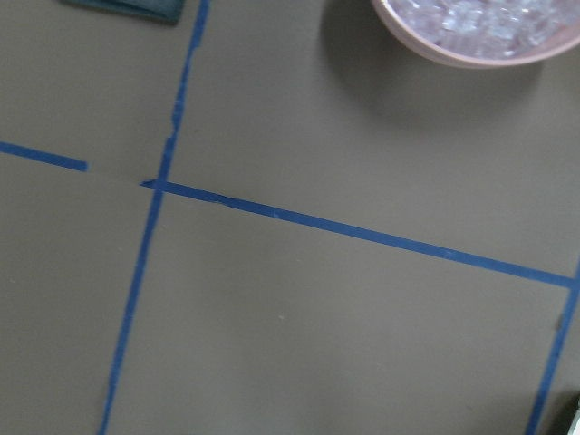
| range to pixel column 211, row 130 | 389 millimeters |
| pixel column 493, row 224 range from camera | 386 millimeters |
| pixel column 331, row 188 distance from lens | 389 millimeters |
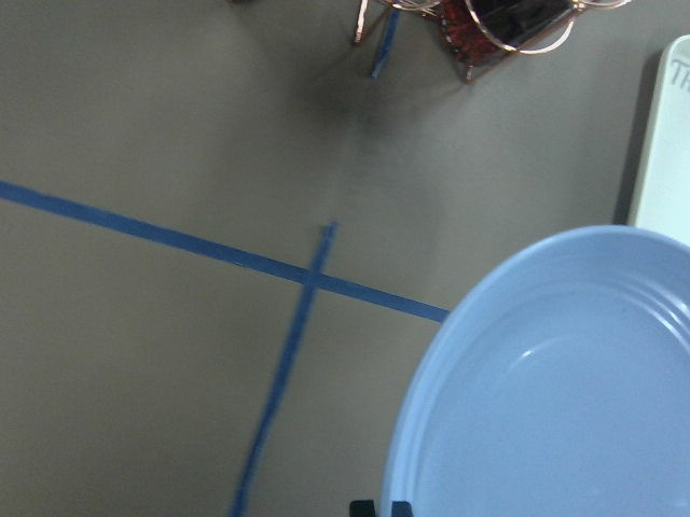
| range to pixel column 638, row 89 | 419 millimeters |
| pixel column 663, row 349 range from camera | 211 millimeters |
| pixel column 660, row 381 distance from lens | 209 millimeters |
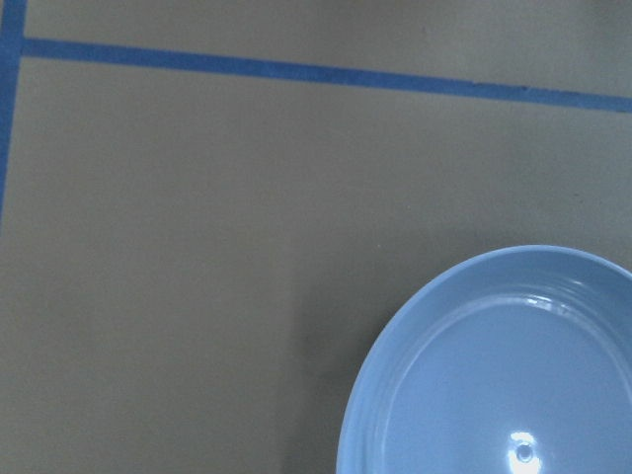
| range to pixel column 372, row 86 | 222 millimeters |
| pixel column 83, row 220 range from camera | 190 millimeters |
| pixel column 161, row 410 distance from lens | 186 millimeters |
